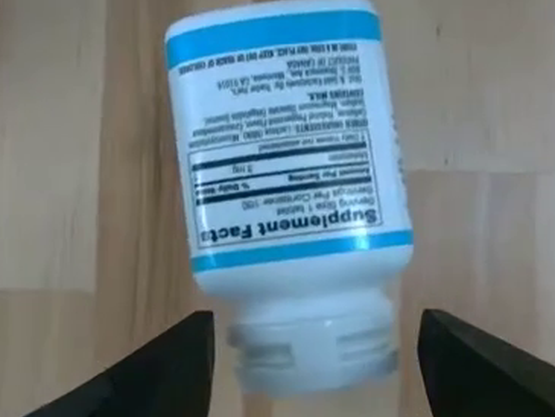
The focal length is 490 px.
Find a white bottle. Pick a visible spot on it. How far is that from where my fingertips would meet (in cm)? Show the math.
Where the fingertips would meet: pixel (321, 333), depth ≈ 10.9 cm
White bottle: pixel (300, 229), depth ≈ 9.7 cm
Ahead = object depth - fingertip depth = 9.7 - 10.9 = -1.2 cm
Right of the fingertips ≈ -0.5 cm
Down from the fingertips ≈ -2.3 cm
Total distance = √(ahead² + right² + down²) = √((-1.2)² + (-0.5)² + (-2.3)²) = 2.6 cm
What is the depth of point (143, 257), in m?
0.139
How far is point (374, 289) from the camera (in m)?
0.100
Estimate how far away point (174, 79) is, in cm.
10.5
